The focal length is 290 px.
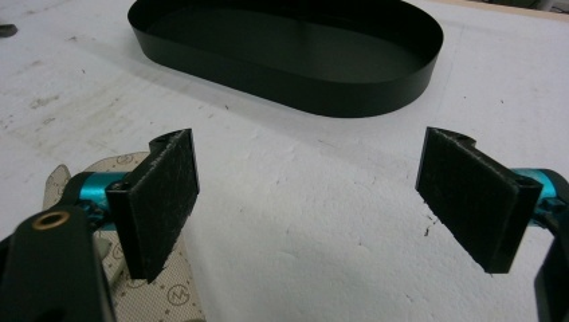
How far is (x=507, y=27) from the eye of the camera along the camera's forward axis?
28.9 centimetres

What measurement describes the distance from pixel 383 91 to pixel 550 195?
132 mm

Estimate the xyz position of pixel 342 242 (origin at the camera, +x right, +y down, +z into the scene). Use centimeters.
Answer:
(3.0, 4.1, 14.8)

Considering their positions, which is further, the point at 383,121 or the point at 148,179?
the point at 383,121

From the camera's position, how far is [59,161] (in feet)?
0.638

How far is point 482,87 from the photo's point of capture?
0.743ft

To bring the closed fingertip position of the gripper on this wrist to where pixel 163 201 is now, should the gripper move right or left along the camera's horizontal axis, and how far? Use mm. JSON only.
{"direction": "left", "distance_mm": 43}

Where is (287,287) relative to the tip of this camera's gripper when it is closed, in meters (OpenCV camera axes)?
(-0.007, 0.052, 0.022)

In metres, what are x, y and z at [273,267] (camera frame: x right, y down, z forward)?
(-0.005, 0.052, 0.141)

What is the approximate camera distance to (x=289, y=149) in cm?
19.1

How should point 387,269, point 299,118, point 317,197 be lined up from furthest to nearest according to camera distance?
point 299,118, point 317,197, point 387,269

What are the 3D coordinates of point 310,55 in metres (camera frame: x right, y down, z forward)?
(0.024, -0.096, 0.268)

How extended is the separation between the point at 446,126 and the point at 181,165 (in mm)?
181

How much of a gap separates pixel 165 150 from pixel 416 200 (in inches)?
5.31

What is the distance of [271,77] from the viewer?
0.209 metres

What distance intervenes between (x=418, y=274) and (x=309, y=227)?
56mm

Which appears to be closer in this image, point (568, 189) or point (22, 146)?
point (568, 189)

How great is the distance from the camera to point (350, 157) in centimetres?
18.4

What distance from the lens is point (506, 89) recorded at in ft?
0.737

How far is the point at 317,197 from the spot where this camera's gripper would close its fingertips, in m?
0.057

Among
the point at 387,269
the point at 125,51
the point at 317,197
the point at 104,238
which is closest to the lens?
the point at 104,238

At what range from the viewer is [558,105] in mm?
210

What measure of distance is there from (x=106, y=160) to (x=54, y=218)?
10.6cm

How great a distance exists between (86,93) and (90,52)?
7.5cm

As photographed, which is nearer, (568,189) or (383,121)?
(568,189)

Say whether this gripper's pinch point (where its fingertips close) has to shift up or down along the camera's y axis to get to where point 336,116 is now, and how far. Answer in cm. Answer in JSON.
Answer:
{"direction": "up", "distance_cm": 3.8}

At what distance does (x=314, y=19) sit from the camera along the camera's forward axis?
31.4cm
